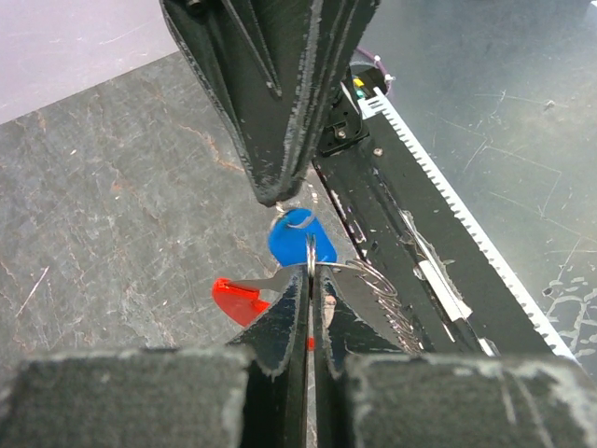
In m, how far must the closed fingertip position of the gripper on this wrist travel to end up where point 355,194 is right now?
0.347

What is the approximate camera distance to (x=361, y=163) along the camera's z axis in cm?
50.6

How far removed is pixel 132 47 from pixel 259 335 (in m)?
0.777

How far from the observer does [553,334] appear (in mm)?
358

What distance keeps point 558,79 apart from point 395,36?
0.787 ft

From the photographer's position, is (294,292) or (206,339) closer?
(294,292)

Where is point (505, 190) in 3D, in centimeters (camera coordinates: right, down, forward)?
(23.3, -3.7, 44.2)

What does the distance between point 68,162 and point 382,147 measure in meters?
0.476

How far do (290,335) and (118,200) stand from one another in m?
0.544

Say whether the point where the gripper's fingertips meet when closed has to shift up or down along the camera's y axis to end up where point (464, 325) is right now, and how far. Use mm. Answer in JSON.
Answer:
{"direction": "down", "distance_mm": 79}

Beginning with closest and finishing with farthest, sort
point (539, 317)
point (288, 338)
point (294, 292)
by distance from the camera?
point (288, 338) → point (294, 292) → point (539, 317)

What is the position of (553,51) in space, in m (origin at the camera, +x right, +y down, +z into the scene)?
(0.348, -0.235, 0.530)

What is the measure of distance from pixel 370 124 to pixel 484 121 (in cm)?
14.3

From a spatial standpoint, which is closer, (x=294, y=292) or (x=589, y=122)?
(x=294, y=292)

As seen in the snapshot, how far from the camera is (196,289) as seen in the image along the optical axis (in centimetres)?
46.9

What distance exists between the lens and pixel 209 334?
437 millimetres

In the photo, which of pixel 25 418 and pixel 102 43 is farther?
pixel 102 43

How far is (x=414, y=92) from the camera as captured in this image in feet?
1.794

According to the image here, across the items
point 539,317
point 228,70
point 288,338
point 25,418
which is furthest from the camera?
point 539,317

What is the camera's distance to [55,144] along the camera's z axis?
66.3 cm

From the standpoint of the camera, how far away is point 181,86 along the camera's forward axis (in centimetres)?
66.9

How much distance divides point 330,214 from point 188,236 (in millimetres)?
179

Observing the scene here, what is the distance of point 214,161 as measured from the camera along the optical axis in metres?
0.565

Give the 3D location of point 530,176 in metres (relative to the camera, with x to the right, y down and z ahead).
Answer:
(0.263, -0.053, 0.443)

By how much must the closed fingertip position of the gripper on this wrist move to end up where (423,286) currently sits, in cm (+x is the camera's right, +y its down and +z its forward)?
(12.4, 4.5, 26.2)

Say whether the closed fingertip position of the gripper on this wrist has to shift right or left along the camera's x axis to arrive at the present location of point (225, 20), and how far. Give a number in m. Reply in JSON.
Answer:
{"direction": "left", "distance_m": 0.030}

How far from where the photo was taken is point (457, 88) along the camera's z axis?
0.535 meters
